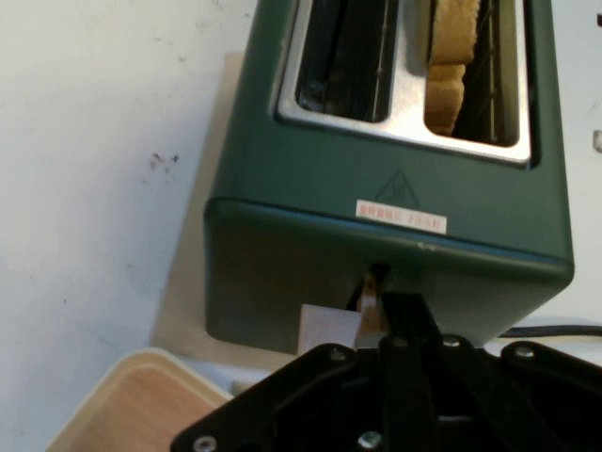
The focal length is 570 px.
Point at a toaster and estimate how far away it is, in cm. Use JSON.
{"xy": [337, 190], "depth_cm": 18.9}
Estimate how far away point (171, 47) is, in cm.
40.9
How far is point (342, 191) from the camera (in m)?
0.189
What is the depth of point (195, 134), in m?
0.379
